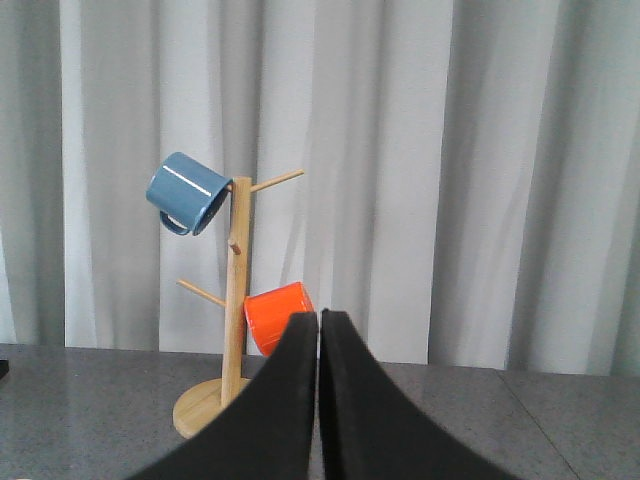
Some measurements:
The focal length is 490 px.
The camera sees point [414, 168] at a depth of 0.686 meters.
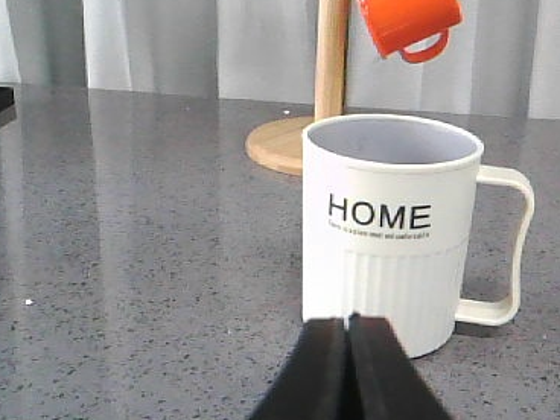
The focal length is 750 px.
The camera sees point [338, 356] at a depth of 0.099 meters.
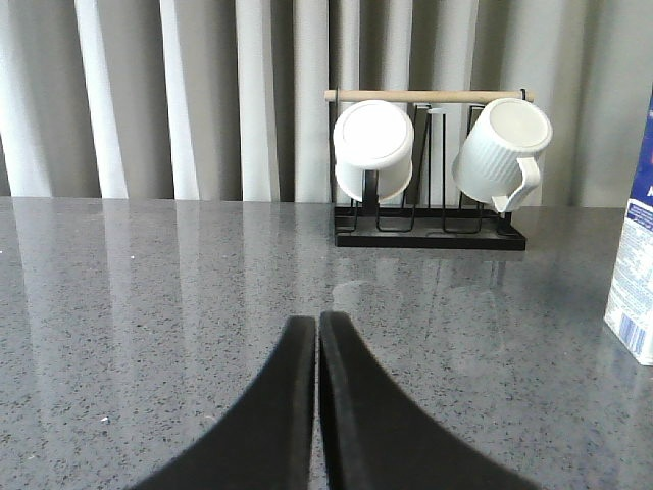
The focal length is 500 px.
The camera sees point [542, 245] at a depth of 0.605 meters.
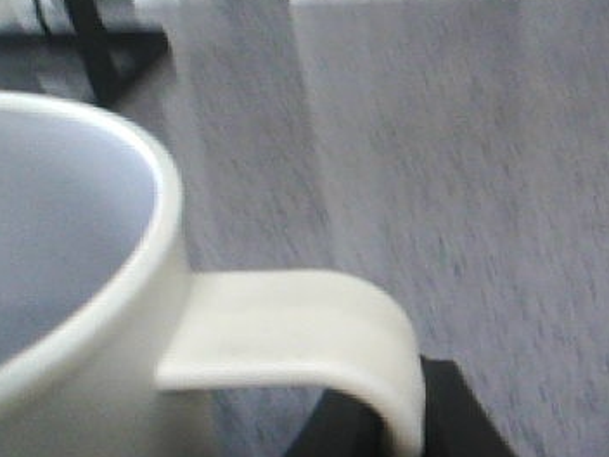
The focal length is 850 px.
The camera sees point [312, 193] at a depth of 0.313 meters.
